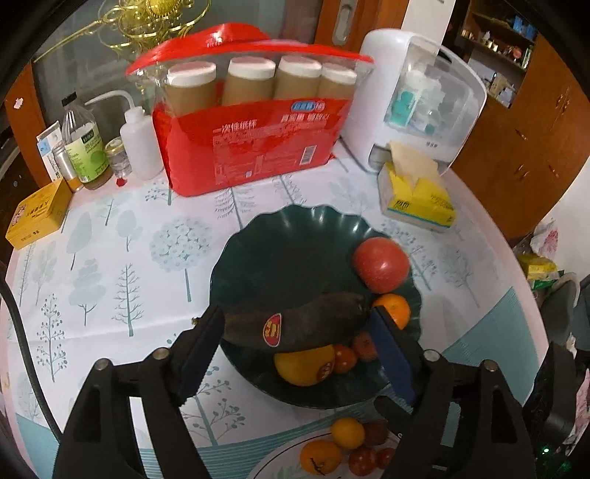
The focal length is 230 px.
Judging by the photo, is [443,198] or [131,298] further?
[443,198]

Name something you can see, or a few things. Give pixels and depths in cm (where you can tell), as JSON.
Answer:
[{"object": "bench", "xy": [110, 258], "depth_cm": 23.9}, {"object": "blackened banana", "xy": [295, 324]}, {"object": "white appliance", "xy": [417, 99], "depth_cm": 30.7}, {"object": "yellow tissue box", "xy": [417, 195], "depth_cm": 31.4}, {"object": "dark green scalloped bowl", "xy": [295, 228], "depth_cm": 29.2}]

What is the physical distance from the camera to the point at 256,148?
0.285 meters

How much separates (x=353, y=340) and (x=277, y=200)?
0.223m

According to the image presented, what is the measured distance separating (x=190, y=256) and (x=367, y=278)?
21.1 cm

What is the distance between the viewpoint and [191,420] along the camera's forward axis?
0.162 meters

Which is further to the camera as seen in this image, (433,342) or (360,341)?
(433,342)

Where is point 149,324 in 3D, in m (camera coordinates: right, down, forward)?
(-0.161, 0.083, 0.208)

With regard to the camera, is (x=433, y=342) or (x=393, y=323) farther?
(x=433, y=342)

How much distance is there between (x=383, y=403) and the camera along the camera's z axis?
13.5 cm

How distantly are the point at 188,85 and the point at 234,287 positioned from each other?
0.725 feet

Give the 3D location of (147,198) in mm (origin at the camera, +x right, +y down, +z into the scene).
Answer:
(-236, -84, 304)

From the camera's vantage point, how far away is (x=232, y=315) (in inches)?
8.03

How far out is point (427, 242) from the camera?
0.337m

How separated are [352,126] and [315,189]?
159mm

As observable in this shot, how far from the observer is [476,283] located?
0.306 metres

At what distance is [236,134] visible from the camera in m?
0.247

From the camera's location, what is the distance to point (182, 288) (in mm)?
239
